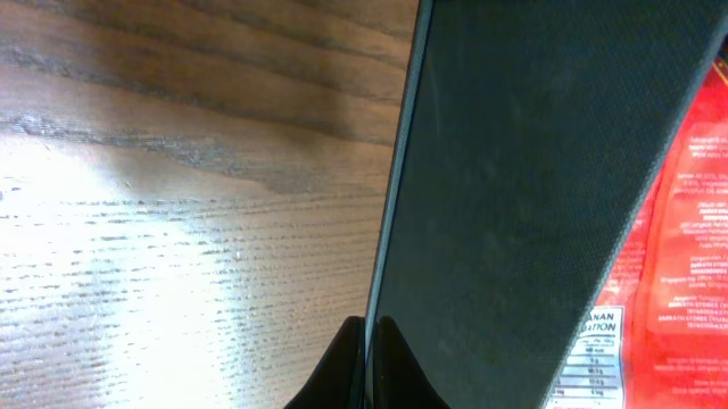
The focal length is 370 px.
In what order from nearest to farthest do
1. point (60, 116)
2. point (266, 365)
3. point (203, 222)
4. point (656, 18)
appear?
point (656, 18)
point (60, 116)
point (203, 222)
point (266, 365)

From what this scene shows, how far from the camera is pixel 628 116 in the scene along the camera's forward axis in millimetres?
65

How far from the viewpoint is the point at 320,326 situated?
161mm

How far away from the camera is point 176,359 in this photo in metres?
0.134

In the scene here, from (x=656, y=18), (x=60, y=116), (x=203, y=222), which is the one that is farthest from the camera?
(x=203, y=222)

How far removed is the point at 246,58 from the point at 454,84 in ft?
0.188

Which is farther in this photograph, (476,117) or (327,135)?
(327,135)

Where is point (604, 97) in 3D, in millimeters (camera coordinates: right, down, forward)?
(44, -20, 67)

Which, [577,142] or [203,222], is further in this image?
[203,222]

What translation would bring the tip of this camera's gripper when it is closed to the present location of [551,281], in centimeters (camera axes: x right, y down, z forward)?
(4.2, -1.7, -1.3)

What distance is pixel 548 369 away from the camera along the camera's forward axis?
0.287 feet

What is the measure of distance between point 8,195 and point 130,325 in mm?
52

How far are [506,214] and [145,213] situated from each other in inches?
3.93

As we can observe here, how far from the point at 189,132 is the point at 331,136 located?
0.044m

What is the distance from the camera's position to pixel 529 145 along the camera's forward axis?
0.080 metres

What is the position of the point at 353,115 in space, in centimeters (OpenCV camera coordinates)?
(-0.5, -3.0, 12.5)

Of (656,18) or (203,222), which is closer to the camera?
(656,18)

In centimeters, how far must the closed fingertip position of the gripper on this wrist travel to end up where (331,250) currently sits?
5.4

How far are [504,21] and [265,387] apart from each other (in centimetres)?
16.3

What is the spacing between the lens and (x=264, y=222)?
12.6 centimetres

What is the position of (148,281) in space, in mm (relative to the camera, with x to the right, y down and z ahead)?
(-69, 24, 116)

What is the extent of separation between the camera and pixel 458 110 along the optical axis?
3.73 inches

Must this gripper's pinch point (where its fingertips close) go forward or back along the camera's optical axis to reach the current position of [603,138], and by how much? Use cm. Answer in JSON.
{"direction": "back", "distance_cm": 2.7}

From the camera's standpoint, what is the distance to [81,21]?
0.272 ft

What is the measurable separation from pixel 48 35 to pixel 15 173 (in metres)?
0.034

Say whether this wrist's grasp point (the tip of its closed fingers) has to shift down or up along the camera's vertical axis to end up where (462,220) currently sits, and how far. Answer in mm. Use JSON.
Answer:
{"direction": "up", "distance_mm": 29}

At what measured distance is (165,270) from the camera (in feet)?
0.386
